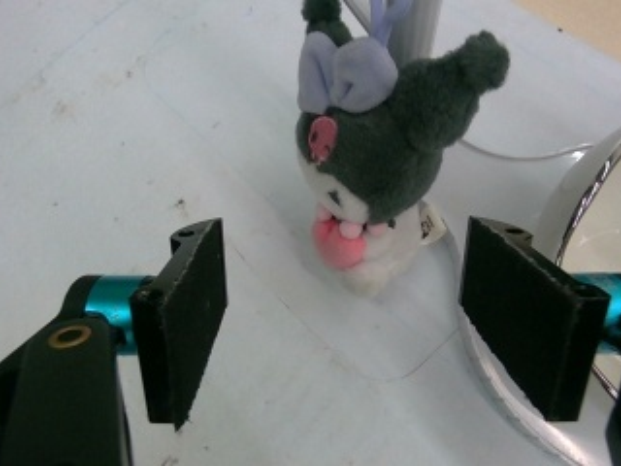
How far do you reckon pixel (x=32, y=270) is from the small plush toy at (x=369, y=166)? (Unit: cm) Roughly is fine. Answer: approx 23 cm
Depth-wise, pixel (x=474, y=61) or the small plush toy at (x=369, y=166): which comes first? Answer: Pixel (x=474, y=61), I think.
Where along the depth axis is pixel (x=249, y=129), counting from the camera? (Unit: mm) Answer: I'd say 269 mm.
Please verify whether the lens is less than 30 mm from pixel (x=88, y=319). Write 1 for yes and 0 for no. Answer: 0
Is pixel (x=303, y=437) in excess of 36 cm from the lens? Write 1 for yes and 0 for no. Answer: 0
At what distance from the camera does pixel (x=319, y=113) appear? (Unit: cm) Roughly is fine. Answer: Maybe 16 cm.
